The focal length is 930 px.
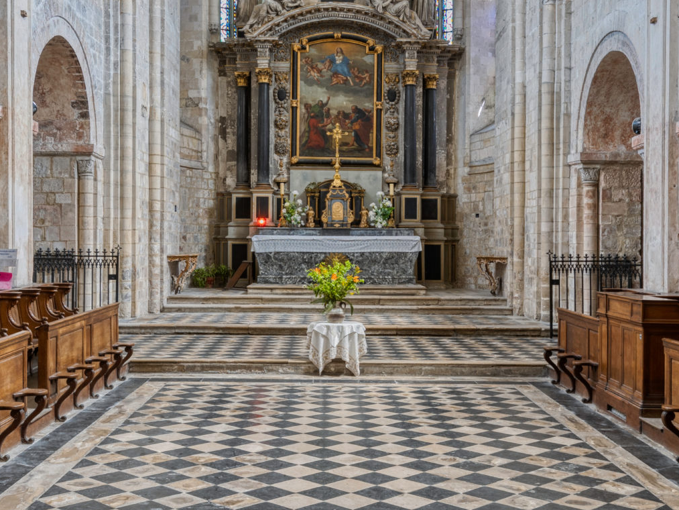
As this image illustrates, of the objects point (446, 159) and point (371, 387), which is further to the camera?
point (446, 159)

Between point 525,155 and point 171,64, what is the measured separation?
27.4ft

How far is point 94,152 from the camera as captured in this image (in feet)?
52.1

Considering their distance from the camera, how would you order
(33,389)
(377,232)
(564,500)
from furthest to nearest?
(377,232)
(33,389)
(564,500)

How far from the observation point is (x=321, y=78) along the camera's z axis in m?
23.8

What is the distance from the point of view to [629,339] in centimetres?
938

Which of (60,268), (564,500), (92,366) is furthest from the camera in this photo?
(60,268)

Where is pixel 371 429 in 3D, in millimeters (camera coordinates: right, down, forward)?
(306, 1626, 8890)

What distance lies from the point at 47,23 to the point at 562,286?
31.3 feet

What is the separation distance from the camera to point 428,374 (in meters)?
12.2

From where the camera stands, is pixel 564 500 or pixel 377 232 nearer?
pixel 564 500

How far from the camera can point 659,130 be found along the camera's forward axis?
451 inches

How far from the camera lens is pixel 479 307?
1876 centimetres

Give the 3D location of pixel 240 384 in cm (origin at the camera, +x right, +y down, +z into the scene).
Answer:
(-118, 154, 1134)

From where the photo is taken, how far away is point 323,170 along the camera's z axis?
23.8m

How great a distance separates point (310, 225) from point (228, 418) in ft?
45.8

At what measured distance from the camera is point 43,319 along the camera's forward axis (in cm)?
1044

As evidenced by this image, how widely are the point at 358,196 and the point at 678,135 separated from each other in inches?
516

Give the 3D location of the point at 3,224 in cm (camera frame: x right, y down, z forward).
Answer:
(-407, -38, 1131)

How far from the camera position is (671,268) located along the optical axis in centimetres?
1118

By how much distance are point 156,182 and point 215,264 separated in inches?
215

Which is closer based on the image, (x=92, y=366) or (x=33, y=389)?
(x=33, y=389)

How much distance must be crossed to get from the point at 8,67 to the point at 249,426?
5.56 meters
